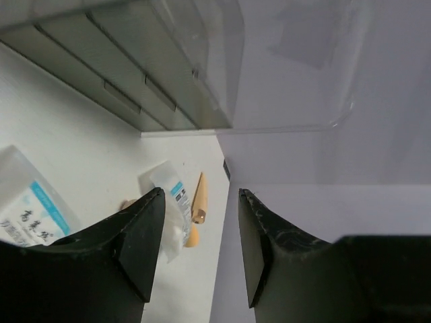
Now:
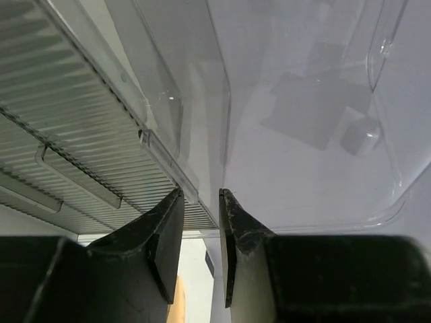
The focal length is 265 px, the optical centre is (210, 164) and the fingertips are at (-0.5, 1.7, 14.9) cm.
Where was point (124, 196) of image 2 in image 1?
[177, 104]
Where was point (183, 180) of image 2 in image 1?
[209, 96]
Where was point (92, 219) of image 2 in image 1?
[154, 119]
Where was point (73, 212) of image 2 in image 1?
[145, 115]
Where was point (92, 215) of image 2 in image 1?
[156, 117]
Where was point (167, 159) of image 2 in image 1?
[204, 83]
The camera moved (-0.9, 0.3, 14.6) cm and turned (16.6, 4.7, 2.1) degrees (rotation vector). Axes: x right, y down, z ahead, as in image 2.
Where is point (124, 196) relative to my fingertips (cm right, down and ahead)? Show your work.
Same point in image 1: (177, 104)
Lens distortion: small
Corrected for the turn = (177, 104) rotated by (-16.6, -4.7, -2.1) degrees = (155, 183)
Shift in x = 155 - 124 = 31 px
Pixels from centre = 155 - 210 = -55 px
Depth = (focal length * move right - pixels from centre * move ahead) / shift = (265 * (-0.9) - (-55) * 14.6) / 31 = (-238.5 - (-803)) / 31 = 564.5 / 31 = 18.2 cm
Right of the camera = (x - centre x) * depth / focal length = (124 - 210) * 18.2 / 265 = -5.9 cm
Down from the camera = (y - centre y) * depth / focal length = (196 - 164) * 18.2 / 265 = 2.2 cm
Offset = (right, down, depth) - fingertips = (-5.9, 2.2, 18.2) - (-0.5, 1.7, 14.9) = (-5.4, 0.5, 3.3) cm
Between the fingers? no
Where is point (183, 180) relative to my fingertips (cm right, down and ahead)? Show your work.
Same point in image 1: (209, 96)
Lens distortion: small
Corrected for the turn = (209, 96) rotated by (-16.6, -4.7, -2.1) degrees = (186, 175)
Shift in y = 175 - 180 = -5 px, too small to triangulate
Depth by eye ~ 14.8 cm
Right of the camera = (x - centre x) * depth / focal length = (183 - 210) * 14.8 / 265 = -1.5 cm
Down from the camera = (y - centre y) * depth / focal length = (180 - 164) * 14.8 / 265 = 0.9 cm
Offset = (right, down, depth) - fingertips = (-1.5, 0.9, 14.8) - (-0.5, 1.7, 14.9) = (-1.0, -0.8, -0.1) cm
Between the fingers? maybe
